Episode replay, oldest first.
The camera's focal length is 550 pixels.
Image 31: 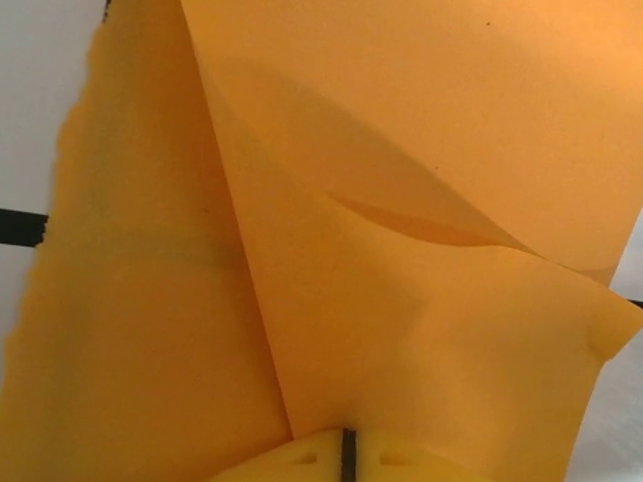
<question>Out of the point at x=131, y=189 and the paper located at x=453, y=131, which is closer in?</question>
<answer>The point at x=131, y=189.</answer>
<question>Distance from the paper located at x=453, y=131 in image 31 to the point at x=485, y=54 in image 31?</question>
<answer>1.3 cm.</answer>
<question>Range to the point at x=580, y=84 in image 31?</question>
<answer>9.8 cm.</answer>
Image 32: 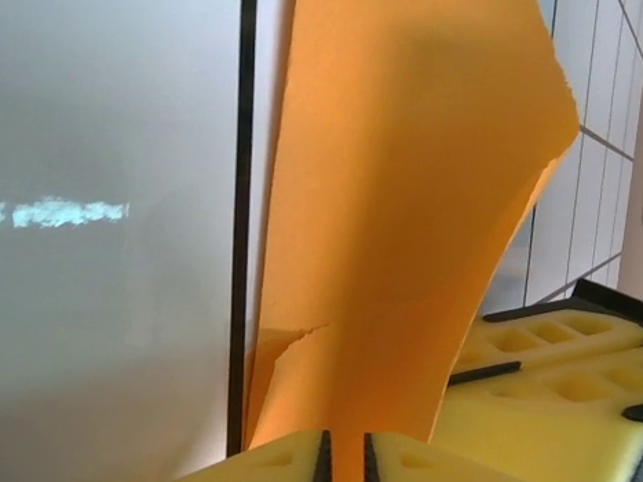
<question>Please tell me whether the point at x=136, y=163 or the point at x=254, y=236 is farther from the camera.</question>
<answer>The point at x=254, y=236.</answer>
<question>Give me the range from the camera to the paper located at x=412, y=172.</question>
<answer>11.8 cm.</answer>
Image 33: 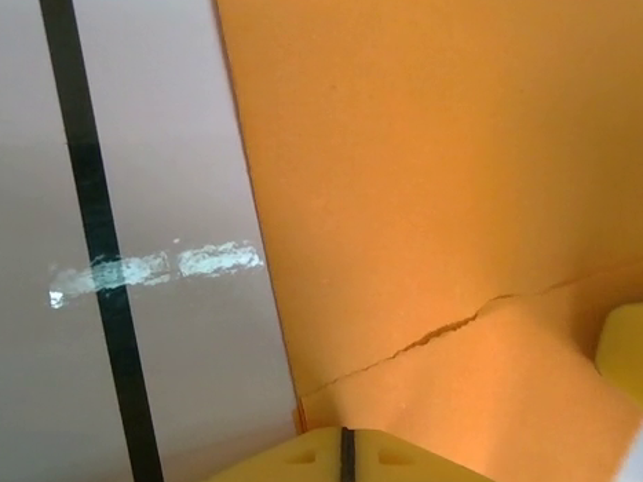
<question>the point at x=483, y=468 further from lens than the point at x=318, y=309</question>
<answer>Yes.</answer>
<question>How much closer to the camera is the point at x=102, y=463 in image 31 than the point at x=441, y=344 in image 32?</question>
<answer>3.4 cm.</answer>
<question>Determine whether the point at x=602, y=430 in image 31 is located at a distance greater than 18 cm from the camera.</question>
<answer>No.</answer>
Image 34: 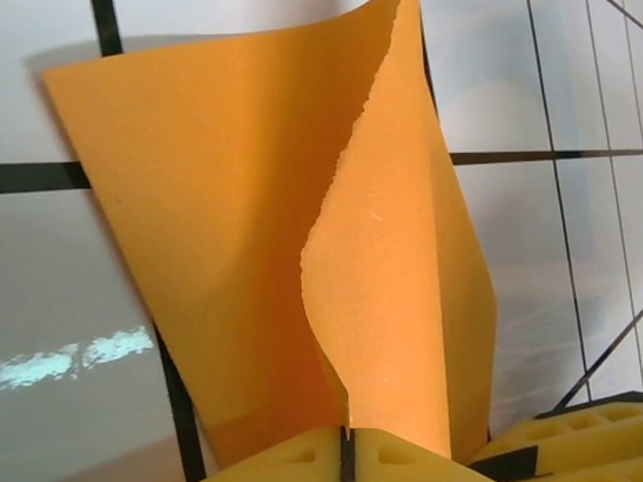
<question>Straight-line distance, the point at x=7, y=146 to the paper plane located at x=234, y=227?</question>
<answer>3.6 cm.</answer>
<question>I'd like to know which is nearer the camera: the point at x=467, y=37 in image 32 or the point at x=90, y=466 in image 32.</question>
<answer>The point at x=90, y=466 in image 32.</answer>
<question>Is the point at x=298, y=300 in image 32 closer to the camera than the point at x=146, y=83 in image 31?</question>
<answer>No.</answer>
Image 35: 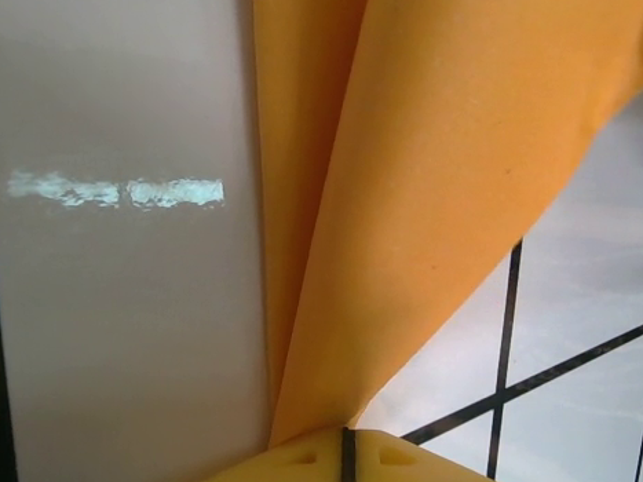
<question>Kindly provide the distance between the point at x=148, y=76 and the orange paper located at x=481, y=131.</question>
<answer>4.3 cm.</answer>
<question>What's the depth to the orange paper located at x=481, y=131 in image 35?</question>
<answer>7.4 cm.</answer>
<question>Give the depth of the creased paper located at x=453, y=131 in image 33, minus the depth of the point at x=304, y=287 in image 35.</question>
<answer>3.4 cm.</answer>
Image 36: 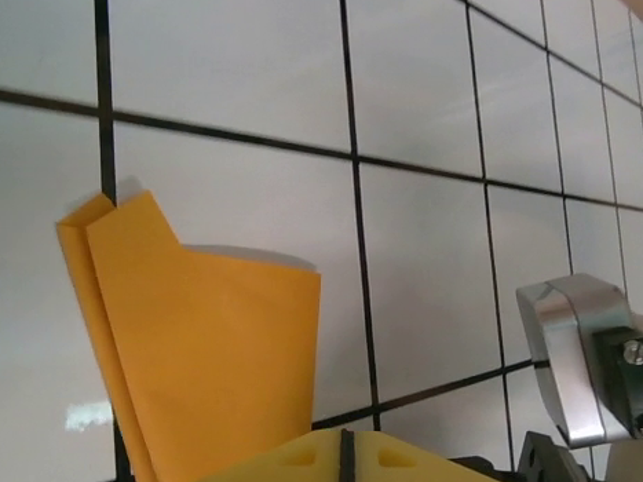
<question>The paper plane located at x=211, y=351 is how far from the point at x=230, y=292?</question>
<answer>1.9 cm.</answer>
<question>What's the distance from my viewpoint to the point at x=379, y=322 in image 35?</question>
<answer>8.1 cm.</answer>
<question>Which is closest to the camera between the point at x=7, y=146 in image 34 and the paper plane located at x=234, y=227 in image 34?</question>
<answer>The point at x=7, y=146 in image 34.</answer>
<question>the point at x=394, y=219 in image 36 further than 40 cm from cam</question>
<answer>No.</answer>
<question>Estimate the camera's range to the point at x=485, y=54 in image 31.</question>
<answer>8.7 cm.</answer>
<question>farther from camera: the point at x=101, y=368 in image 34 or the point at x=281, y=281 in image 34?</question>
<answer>The point at x=281, y=281 in image 34.</answer>
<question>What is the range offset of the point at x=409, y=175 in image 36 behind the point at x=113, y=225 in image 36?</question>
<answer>9.5 cm.</answer>
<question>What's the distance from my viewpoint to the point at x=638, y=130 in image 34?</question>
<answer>37.4 cm.</answer>
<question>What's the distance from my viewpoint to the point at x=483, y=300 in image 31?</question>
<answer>9.8 cm.</answer>
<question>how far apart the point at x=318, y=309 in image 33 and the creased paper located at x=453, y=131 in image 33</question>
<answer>4.8 cm.</answer>
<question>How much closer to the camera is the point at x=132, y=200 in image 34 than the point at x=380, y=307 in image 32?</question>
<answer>3.2 cm.</answer>
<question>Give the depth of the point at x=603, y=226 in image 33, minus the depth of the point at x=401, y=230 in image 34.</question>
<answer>4.2 cm.</answer>
